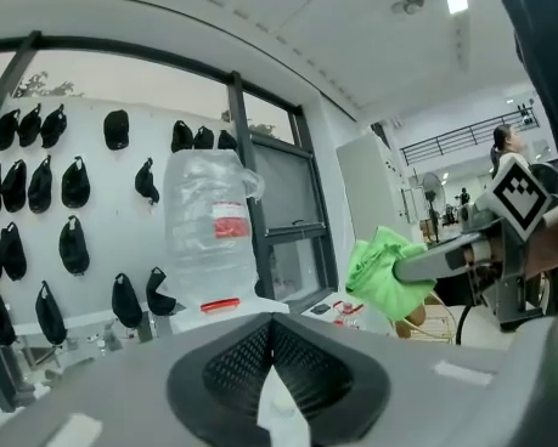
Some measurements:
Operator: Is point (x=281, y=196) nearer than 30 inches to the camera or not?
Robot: no
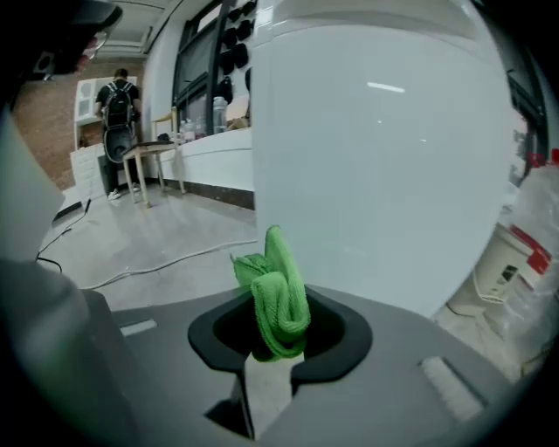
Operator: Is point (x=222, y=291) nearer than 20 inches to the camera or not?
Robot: yes
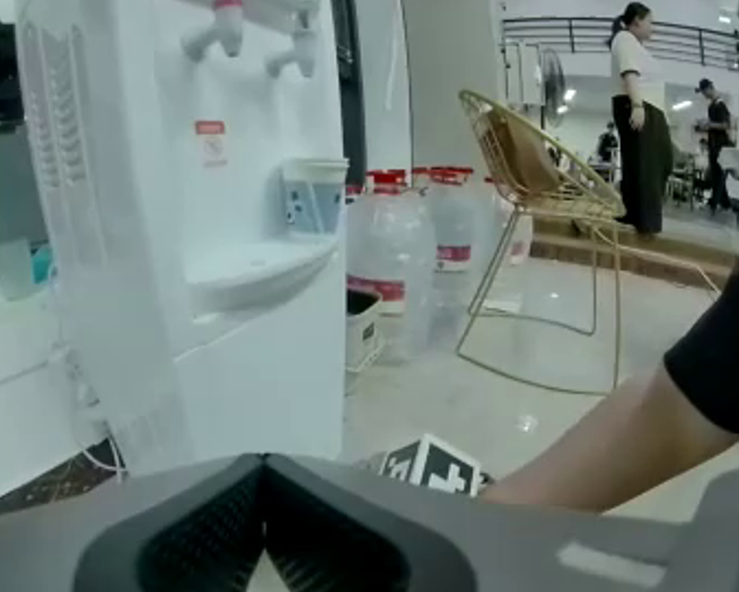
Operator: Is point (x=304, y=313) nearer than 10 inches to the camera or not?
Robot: no
